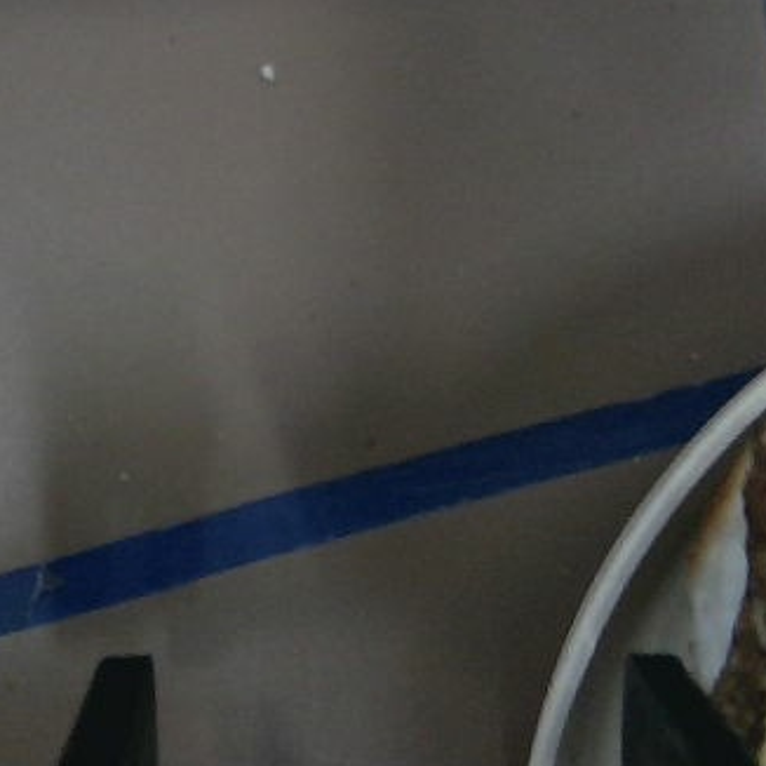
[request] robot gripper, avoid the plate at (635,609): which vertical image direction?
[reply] Down.
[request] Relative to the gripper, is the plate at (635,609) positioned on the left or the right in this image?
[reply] Right.
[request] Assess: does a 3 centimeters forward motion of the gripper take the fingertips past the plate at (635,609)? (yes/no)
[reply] Yes.
